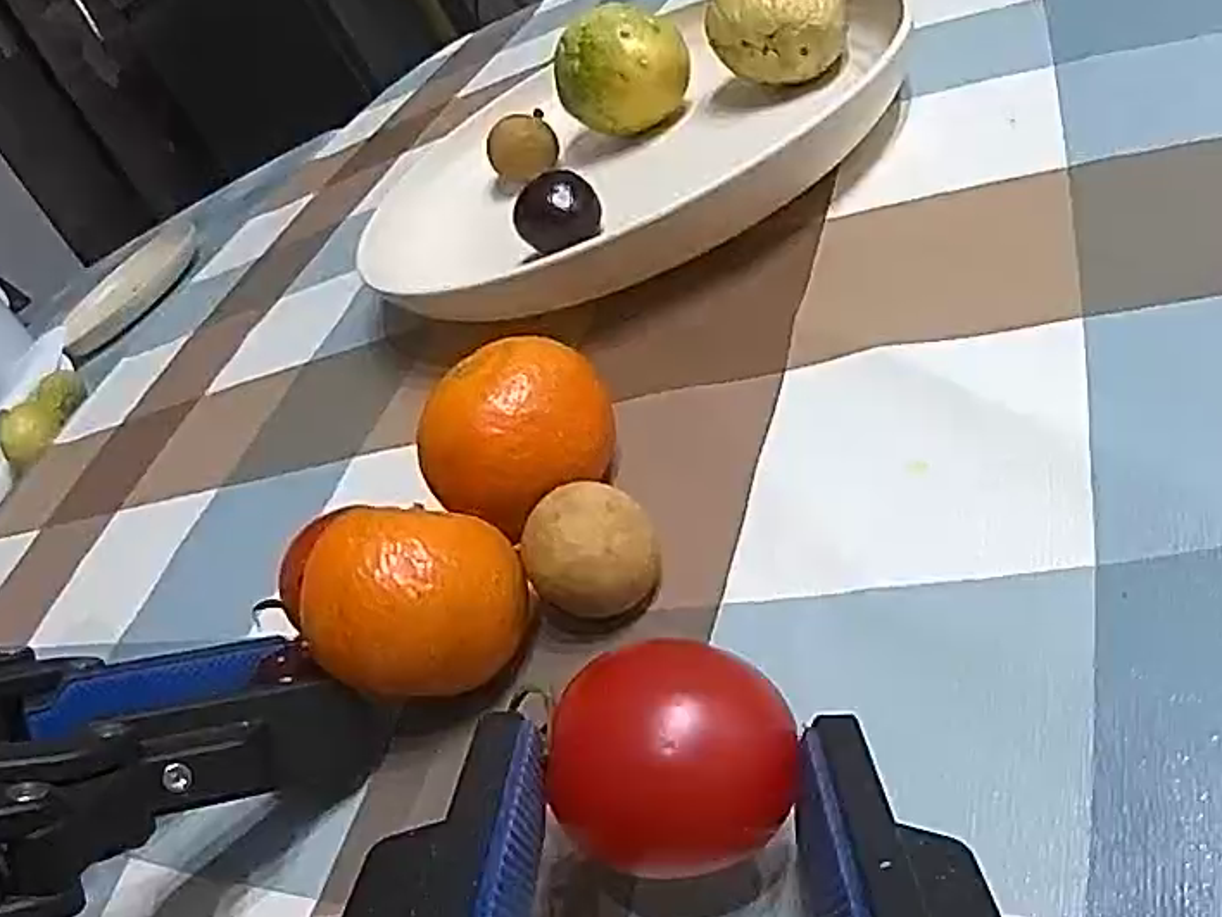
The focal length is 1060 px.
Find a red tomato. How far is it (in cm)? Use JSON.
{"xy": [668, 743], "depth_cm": 11.8}
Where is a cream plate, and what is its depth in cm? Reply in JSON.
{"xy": [755, 173], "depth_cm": 26.0}
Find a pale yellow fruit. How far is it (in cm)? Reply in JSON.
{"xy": [592, 555], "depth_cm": 19.3}
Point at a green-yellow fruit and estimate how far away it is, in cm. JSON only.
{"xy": [620, 64], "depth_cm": 34.6}
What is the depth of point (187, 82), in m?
2.331
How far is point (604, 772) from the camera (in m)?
0.117
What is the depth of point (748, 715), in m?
0.118
